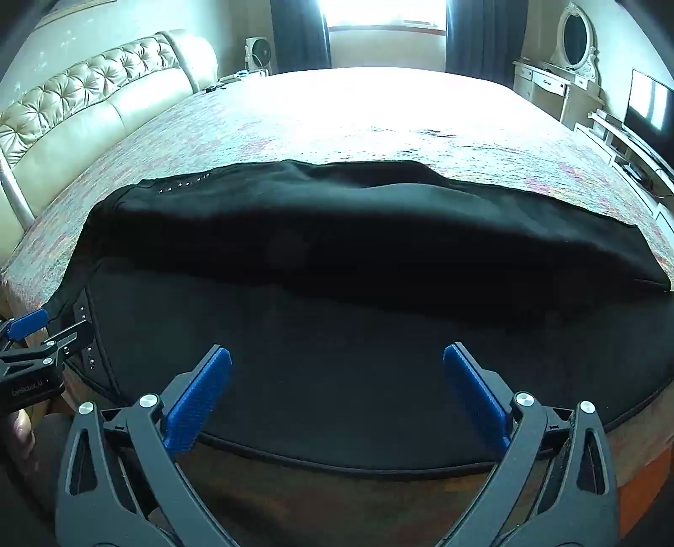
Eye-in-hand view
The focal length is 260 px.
* **distance from the surface at column 169, row 124 to the surface at column 399, row 65 (m):** 2.548
* **measured depth of the surface at column 399, row 65 (m):** 2.122
* **farther target (the surface at column 186, row 73, the surface at column 169, row 124):** surface at column 186, row 73
